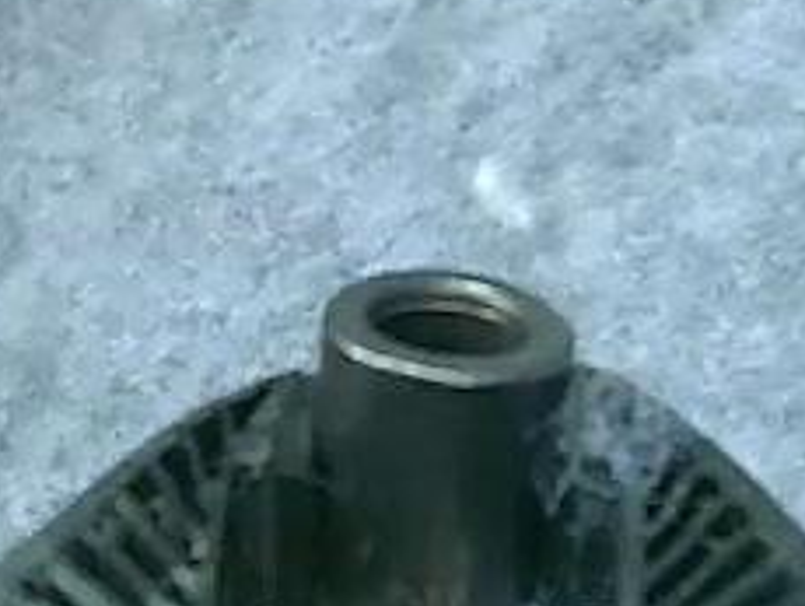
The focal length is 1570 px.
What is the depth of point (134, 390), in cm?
19.0
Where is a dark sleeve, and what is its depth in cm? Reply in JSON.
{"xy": [421, 520], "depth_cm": 11.1}
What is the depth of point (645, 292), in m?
0.172
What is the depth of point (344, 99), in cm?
18.7
